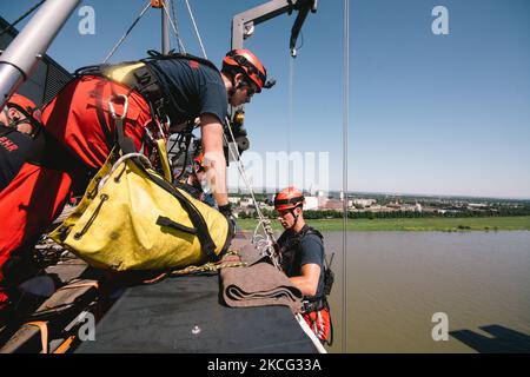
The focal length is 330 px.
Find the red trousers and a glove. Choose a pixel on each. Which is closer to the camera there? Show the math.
Red trousers: pixel (319, 323), depth: about 249.5 cm
Glove: pixel (229, 217), depth: about 185.2 cm
Depths: 185.2 < 249.5
Closer to the camera: glove
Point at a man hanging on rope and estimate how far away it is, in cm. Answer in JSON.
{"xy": [304, 260], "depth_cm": 244.9}
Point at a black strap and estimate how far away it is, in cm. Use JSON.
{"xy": [171, 190], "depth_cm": 141.2}
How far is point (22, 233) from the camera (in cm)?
138.5
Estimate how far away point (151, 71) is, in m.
1.60
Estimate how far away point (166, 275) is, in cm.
155.7
